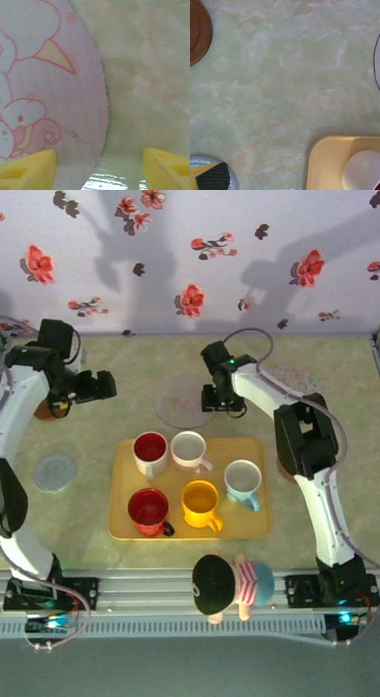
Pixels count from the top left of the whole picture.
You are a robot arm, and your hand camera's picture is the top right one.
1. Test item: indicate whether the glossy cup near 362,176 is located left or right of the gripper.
right
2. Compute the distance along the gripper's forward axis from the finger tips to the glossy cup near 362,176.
about 88 millimeters
